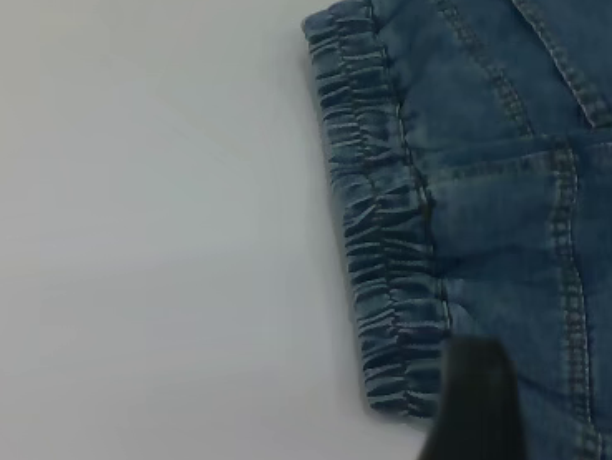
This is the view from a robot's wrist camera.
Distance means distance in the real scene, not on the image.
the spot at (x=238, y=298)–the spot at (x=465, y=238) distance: 11.3 cm
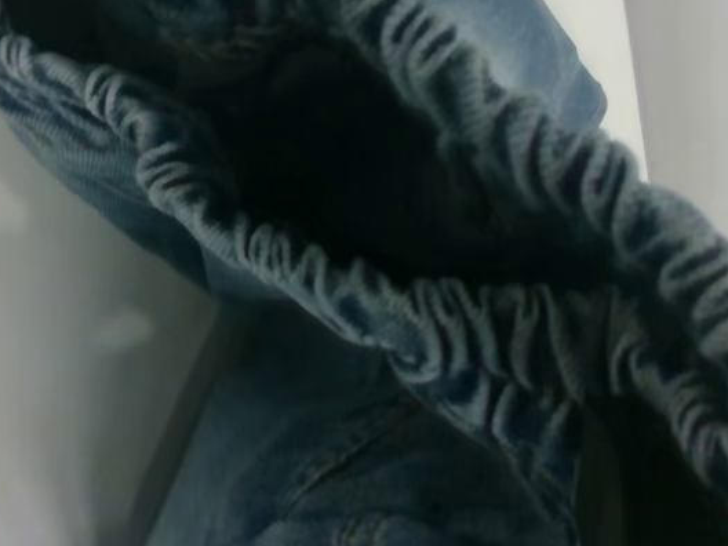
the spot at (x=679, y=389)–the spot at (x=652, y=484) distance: 1.9 cm
